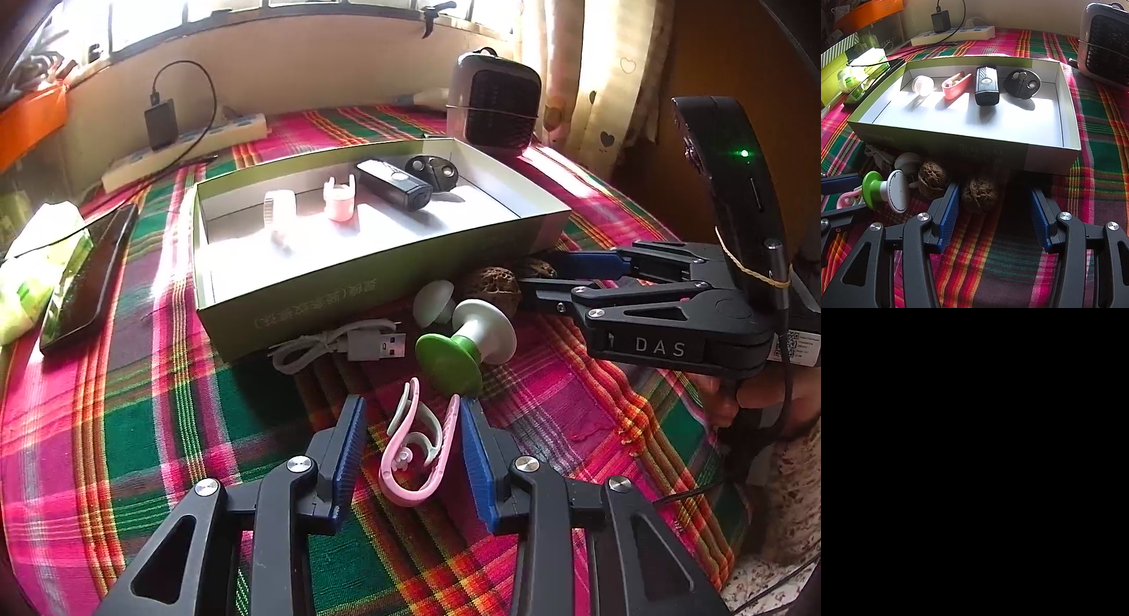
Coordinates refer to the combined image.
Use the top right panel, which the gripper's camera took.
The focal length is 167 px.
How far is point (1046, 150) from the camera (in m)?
0.11
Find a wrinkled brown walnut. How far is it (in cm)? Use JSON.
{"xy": [980, 193], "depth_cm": 10.5}
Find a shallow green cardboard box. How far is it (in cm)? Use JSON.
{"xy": [966, 147], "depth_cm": 12.5}
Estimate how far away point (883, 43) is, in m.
0.41
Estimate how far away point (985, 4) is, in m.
0.40
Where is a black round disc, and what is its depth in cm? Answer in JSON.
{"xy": [1022, 84], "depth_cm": 19.0}
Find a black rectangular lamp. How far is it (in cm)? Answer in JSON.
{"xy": [986, 86], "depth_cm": 17.9}
